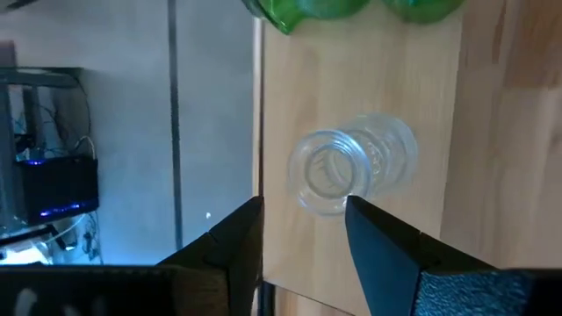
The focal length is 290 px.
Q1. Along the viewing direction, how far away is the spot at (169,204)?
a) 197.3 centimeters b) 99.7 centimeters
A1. a

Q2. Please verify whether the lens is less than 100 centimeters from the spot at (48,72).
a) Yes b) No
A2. b

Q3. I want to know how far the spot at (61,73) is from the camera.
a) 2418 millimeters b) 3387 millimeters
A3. a

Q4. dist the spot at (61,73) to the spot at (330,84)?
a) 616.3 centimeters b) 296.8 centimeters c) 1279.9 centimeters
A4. b

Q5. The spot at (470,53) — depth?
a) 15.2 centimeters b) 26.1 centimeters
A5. b

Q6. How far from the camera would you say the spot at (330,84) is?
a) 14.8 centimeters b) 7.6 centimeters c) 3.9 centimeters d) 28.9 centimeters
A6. d

